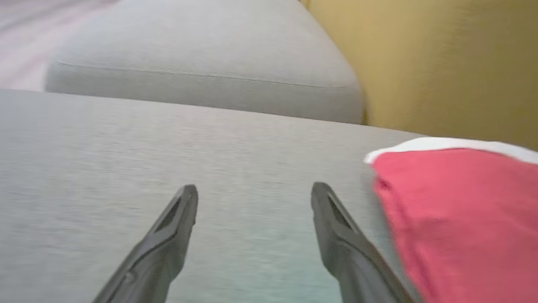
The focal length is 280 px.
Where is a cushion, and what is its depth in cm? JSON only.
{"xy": [210, 41], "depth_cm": 49.7}
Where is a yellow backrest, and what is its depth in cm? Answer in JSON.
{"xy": [470, 24], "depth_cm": 34.6}
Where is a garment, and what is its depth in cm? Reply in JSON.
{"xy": [506, 241], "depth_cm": 14.0}
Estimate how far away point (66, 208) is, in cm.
16.4
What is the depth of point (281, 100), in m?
0.488
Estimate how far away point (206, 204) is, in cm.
18.3
